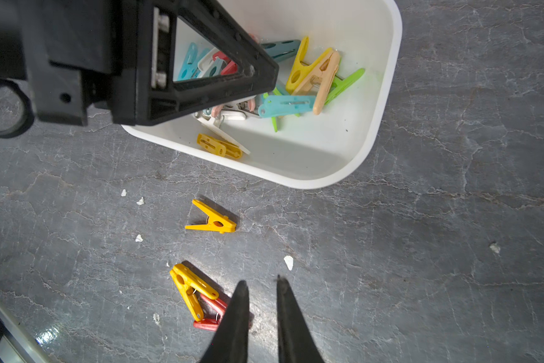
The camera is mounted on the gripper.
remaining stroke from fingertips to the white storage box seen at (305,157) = 13.9 cm
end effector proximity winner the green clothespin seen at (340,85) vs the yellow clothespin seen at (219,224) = the yellow clothespin
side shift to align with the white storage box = right by 4.6 cm
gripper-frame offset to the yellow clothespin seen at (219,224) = left by 4.3 cm, down by 5.9 cm, forward by 11.8 cm
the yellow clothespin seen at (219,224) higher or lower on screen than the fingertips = higher
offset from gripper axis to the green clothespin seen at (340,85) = right by 8.0 cm, up by 6.6 cm
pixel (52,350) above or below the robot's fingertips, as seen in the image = below
